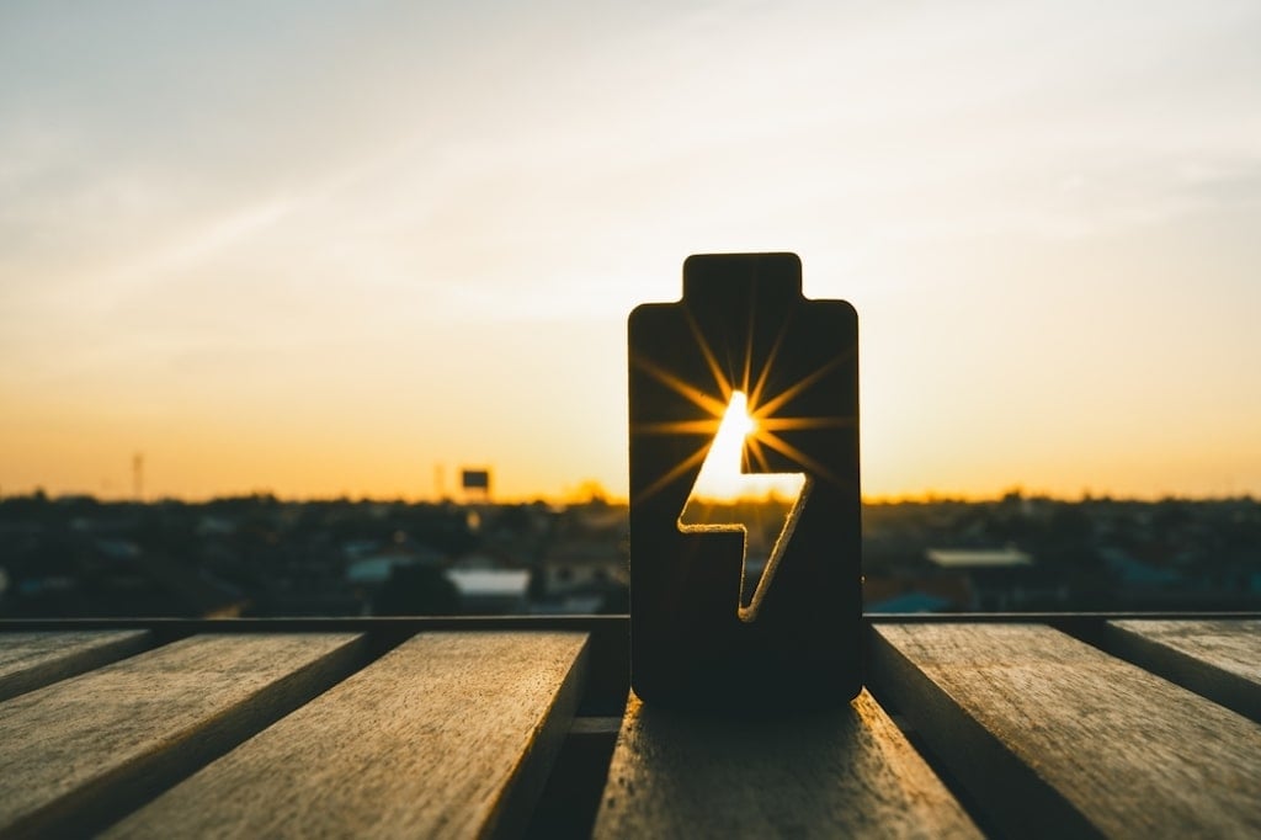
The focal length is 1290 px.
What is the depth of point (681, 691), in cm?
38.2
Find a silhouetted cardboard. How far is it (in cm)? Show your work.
Pixel: (703, 548)
Endpoints: (741, 254), (745, 712)
Size in the image = √((745 - 741)² + (712 - 254)²) = 458 px
Real size ≈ 14.0 cm
Distance = focal length · real size / size in the image = 1290 · 14.0 / 458 = 39.4 cm
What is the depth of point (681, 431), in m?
0.40
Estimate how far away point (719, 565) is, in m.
0.39
